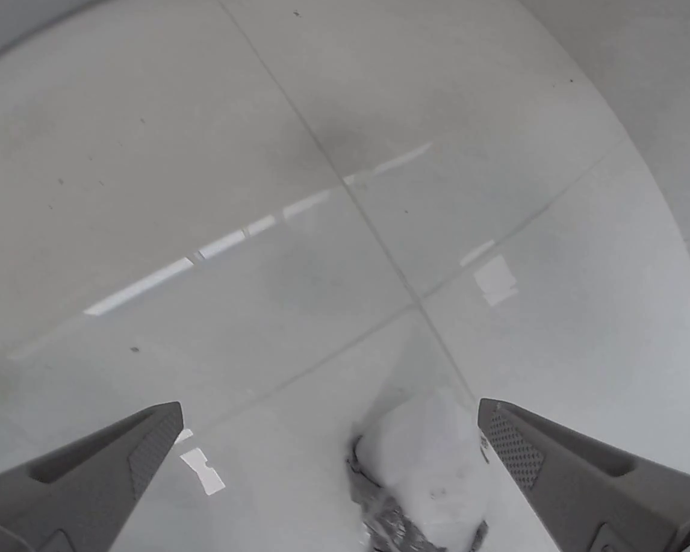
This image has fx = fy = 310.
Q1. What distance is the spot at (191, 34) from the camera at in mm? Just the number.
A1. 226

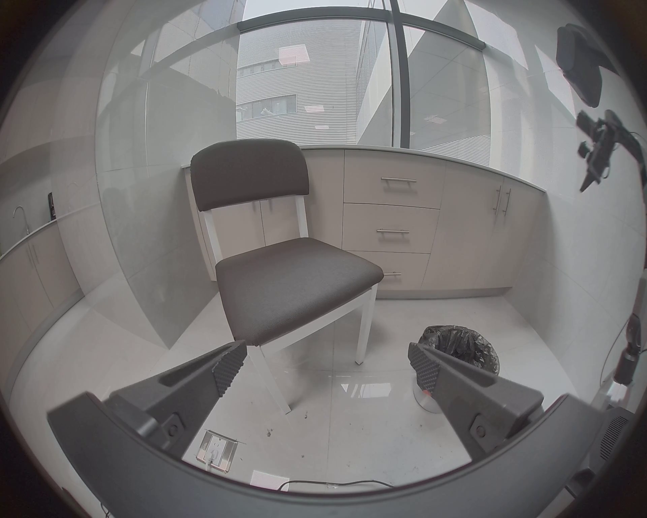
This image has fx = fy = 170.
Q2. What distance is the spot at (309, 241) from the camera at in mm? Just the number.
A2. 615

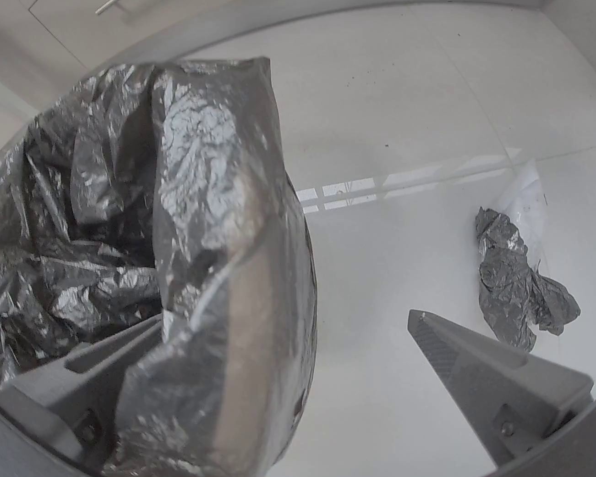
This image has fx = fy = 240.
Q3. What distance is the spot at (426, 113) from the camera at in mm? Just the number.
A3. 306

